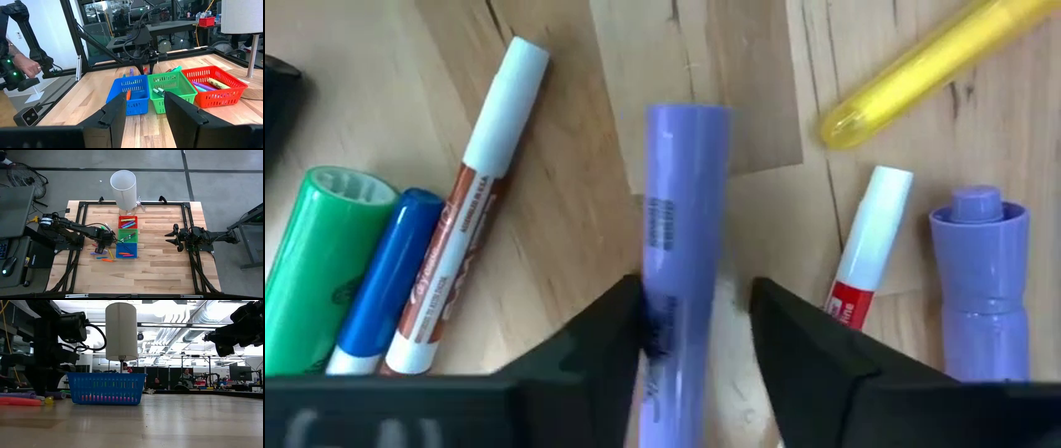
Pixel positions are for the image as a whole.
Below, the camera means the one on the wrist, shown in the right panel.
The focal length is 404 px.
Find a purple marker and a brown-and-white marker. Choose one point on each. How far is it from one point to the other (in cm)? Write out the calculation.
Purple marker: pixel (681, 237), depth ≈ 8.4 cm
Brown-and-white marker: pixel (479, 198), depth ≈ 9.0 cm
Difference in the image plane ≈ 4.6 cm
Depth difference = 9.0 − 8.4 = 0.6 cm
Distance = √(difference in the image plane² + depth difference²) = √(4.6² + 0.6²) = 4.6 cm
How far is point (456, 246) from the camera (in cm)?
9.2
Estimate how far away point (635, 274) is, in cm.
10.2
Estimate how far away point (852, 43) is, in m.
0.084
